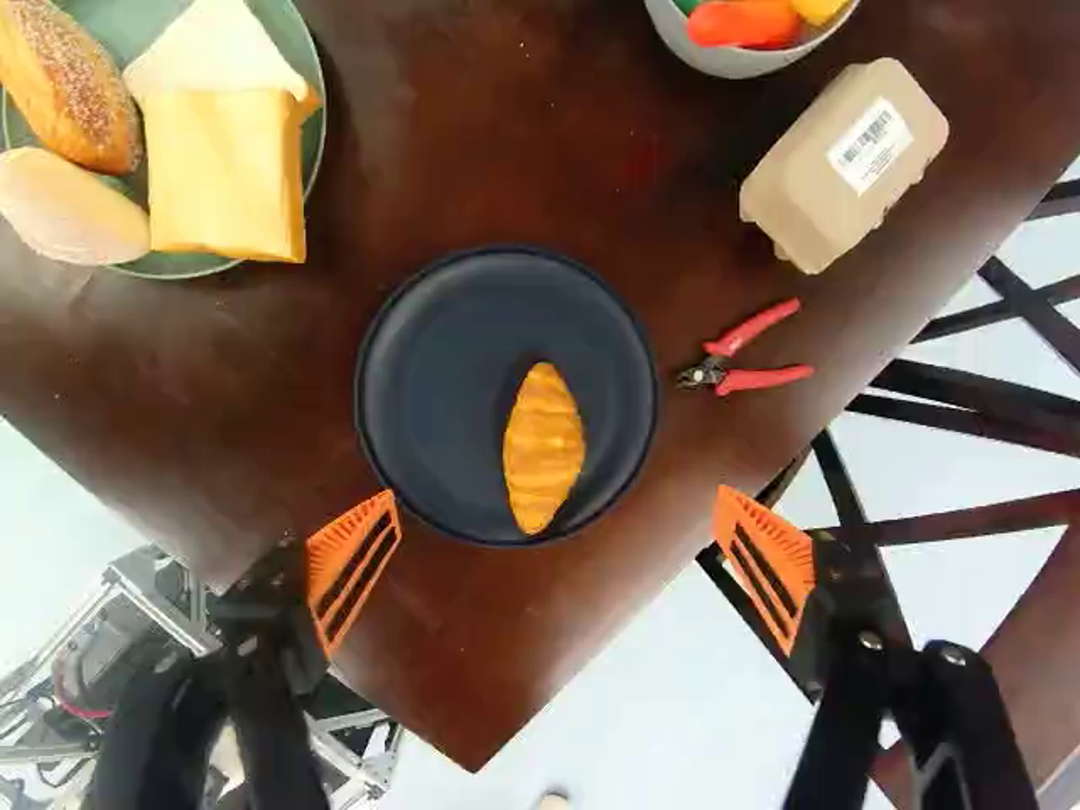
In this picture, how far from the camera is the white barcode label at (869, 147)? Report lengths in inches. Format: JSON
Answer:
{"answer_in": 11.1}
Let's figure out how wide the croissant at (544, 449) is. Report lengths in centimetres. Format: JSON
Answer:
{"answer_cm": 6.7}
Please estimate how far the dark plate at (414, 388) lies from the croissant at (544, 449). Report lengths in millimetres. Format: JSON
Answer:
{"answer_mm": 132}
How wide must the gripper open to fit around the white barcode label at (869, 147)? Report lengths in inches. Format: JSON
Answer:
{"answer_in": 1.6}
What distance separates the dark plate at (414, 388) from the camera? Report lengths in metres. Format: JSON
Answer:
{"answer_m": 0.356}
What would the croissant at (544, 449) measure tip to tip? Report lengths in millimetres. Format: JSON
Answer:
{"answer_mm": 142}
